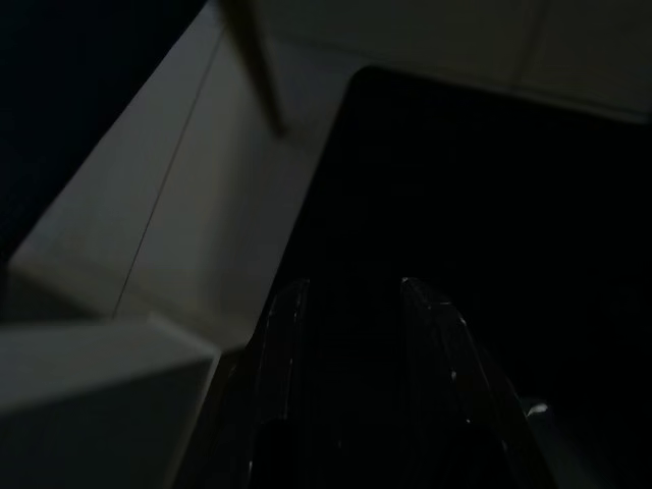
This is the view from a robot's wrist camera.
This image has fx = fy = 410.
1. What's the straight distance from the spot at pixel (468, 351) over to the spot at pixel (254, 429), in cm? No need to be exact.
4 cm
2. please estimate depth for the spot at pixel (458, 396)
Measure in cm. No need to be exact.
7 cm
3. What's the camera depth reading for the spot at pixel (468, 351), in cm? No need to be exact.
7 cm
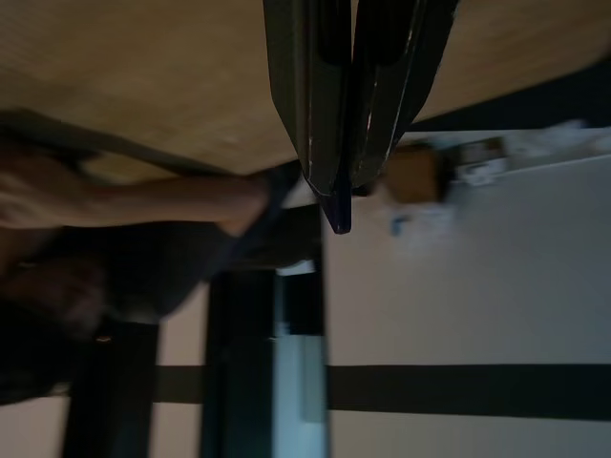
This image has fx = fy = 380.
4. What's the straight distance from the spot at pixel (131, 61) over to the spot at pixel (14, 82), in cm? No need to be exact.
11 cm
5. please estimate depth for the spot at pixel (347, 209)
Measure in cm. No need to be exact.
10 cm
6. What's the camera depth reading for the spot at pixel (328, 206), in cm? No need to be exact.
10 cm
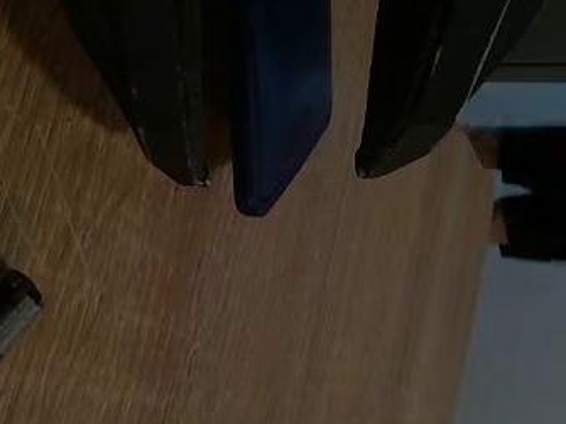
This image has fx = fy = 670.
7. What's the straight distance from the spot at pixel (195, 215) over to the spot at pixel (115, 149), in cm? No need to be exact.
3 cm
8. please estimate depth for the spot at pixel (2, 41)
Measure in cm. No need to be exact.
8 cm
9. What's the camera depth reading for the spot at pixel (391, 309), in cm? No need to be exact.
26 cm
